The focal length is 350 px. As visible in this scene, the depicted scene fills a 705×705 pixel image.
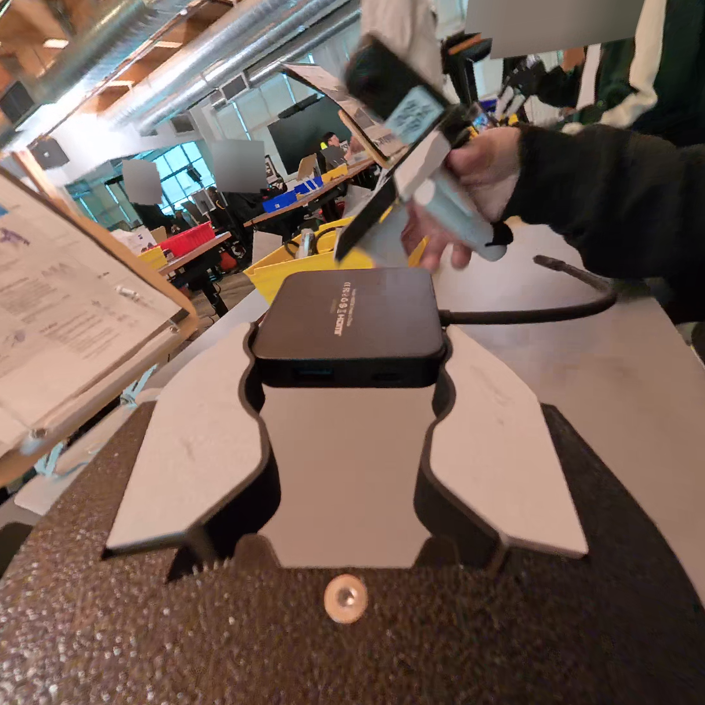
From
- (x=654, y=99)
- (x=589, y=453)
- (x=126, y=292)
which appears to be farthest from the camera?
(x=654, y=99)

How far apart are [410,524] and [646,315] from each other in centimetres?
27.8

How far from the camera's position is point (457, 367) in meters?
0.101

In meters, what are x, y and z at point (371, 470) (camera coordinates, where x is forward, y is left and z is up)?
(0.285, -0.015, -0.095)

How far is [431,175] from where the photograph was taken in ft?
0.717

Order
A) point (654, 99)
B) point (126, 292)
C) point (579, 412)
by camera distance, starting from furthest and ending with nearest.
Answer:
point (654, 99), point (126, 292), point (579, 412)

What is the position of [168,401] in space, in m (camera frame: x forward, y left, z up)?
(0.088, 0.046, -0.012)

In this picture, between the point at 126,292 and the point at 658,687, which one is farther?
the point at 126,292

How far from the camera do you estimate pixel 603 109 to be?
0.826 m

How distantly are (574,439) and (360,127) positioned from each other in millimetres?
1319

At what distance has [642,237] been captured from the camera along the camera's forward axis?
30.3 centimetres

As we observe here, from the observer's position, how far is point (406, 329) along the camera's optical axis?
11.3 cm

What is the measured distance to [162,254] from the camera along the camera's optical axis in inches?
79.14

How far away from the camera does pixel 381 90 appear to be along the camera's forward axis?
289mm

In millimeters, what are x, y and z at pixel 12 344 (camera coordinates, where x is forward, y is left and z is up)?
(367, 356, 8)

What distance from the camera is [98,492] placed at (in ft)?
0.217

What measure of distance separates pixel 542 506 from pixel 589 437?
21.5cm

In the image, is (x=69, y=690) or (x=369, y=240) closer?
(x=69, y=690)

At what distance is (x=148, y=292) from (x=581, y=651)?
0.569 metres

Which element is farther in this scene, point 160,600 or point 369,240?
point 369,240

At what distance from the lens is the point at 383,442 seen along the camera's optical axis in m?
0.307

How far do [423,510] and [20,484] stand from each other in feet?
9.870

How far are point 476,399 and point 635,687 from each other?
55 millimetres
